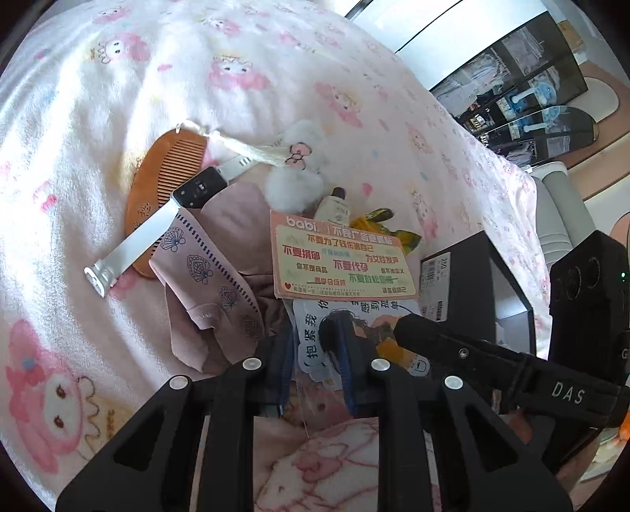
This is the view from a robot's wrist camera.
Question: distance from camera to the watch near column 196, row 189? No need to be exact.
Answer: Approx. 16 cm.

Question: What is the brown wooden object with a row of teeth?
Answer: It is a wooden comb.

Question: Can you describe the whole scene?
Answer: A pile of small items, including a wooden comb, a watch, folded cloth, printed packages and an open dark box, sits on a pale blanket with pink cartoon characters. Black gripper parts reach in from the bottom and right. Clear-fronted dark containers and a grey-green seat are visible in the background.

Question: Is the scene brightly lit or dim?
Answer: The scene is brightly lit.

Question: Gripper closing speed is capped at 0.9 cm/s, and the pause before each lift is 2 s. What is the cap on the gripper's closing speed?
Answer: 0.9 cm/s

